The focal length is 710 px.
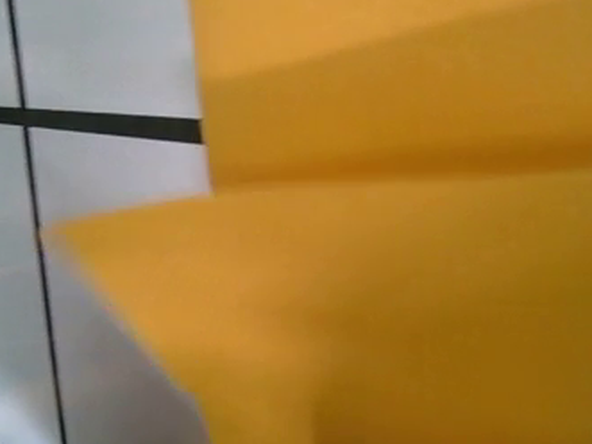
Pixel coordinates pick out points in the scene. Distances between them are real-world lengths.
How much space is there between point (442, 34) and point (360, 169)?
0.063 ft

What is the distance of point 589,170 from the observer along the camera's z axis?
0.210ft

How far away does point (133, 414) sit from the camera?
0.145m

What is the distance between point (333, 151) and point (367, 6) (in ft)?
0.059

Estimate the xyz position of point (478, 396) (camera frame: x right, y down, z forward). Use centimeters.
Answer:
(2.0, 1.9, 7.7)

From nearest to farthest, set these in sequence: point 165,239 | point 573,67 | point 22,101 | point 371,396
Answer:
point 573,67 → point 371,396 → point 165,239 → point 22,101

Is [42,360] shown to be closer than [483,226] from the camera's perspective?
No

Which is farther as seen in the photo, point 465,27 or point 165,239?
point 165,239

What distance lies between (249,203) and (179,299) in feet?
0.079

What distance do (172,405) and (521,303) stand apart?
0.268 ft

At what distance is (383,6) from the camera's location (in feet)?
0.268

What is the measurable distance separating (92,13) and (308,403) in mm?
81

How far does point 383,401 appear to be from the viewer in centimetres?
8.6

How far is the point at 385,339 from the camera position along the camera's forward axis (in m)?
0.083

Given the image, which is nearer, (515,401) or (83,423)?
(515,401)

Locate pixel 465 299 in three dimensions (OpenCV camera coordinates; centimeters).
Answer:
(1.8, 0.8, 7.5)

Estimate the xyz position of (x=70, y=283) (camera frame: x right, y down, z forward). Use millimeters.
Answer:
(-49, 14, 155)

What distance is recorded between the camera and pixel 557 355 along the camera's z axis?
0.231 feet

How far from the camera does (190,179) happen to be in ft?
0.383

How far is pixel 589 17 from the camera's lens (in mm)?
65

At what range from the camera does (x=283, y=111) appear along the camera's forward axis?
0.313 feet

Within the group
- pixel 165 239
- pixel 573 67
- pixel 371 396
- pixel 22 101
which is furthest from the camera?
pixel 22 101
